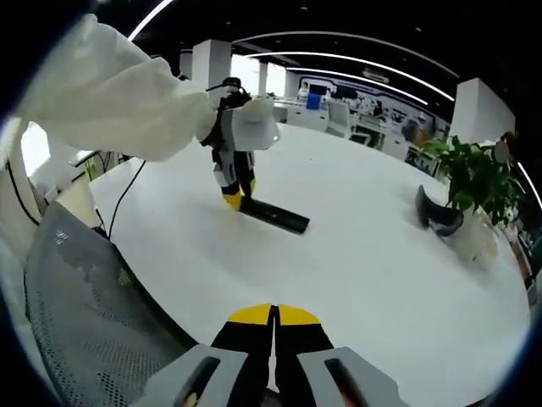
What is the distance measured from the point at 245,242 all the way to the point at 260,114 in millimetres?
194

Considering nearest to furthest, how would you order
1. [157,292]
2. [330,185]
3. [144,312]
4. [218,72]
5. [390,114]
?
[144,312]
[157,292]
[330,185]
[218,72]
[390,114]

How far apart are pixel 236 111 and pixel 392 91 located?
546.8 cm

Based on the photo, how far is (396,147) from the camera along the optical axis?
6.330ft

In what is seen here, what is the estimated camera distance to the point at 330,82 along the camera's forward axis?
3.96 m

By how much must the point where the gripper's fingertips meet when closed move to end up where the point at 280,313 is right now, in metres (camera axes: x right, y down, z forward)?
(-0.007, -0.002, -0.037)

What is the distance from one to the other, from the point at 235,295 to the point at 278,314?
0.14m

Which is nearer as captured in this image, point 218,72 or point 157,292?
point 157,292

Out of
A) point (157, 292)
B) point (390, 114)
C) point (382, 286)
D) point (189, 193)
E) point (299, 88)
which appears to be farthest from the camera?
point (299, 88)

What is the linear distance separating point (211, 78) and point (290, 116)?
2.07 metres

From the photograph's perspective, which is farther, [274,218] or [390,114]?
[390,114]

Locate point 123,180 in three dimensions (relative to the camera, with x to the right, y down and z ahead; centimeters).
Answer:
(-49.8, -12.6, 43.2)

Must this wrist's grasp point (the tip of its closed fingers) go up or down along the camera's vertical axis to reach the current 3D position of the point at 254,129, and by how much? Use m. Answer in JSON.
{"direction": "up", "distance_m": 0.171}

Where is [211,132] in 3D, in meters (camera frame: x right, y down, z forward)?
(-0.091, -0.126, 0.232)

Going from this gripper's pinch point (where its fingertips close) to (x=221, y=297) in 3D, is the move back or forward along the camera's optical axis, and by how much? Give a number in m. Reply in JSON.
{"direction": "forward", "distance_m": 0.082}

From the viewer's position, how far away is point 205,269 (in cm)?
24.0

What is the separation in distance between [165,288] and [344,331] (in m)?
0.25

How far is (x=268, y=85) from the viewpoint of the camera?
4.19 meters

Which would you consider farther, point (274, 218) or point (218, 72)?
point (218, 72)

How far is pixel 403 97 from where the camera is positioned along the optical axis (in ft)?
9.71

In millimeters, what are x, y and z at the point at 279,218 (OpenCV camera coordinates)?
(13, 1, 323)

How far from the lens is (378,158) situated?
764 mm

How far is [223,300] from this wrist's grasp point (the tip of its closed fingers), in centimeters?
11.9

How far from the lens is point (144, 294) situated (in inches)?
7.39

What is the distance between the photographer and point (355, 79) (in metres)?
3.51

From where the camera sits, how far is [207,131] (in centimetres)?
22.9

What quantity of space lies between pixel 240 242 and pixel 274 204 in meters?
0.12
